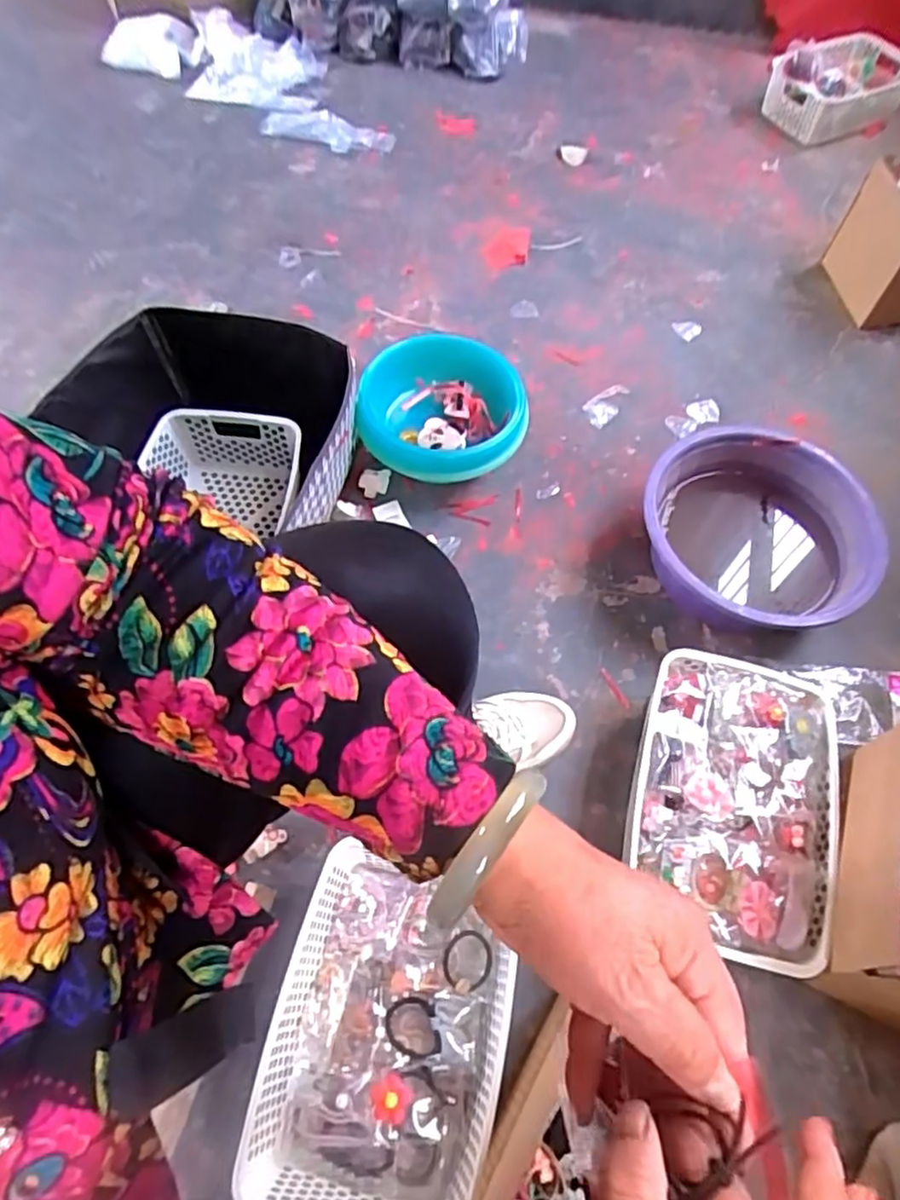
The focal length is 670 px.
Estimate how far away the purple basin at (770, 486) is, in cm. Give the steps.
Opposite edges: (645, 527), (885, 529)
Real span ~ 30.9 cm
Apparent span = sqrt((885 - 645)**2 + (529 - 527)**2) = 240 px
Distance = focal length * real span / apparent span = 670 * 30.9 / 240 = 86.3 cm
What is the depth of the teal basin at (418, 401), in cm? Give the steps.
Opposite edges: (355, 411), (530, 410)
Real span ~ 24.6 cm
Apparent span = sqrt((530 - 355)**2 + (411 - 410)**2) = 175 px
Distance = focal length * real span / apparent span = 670 * 24.6 / 175 = 94.2 cm
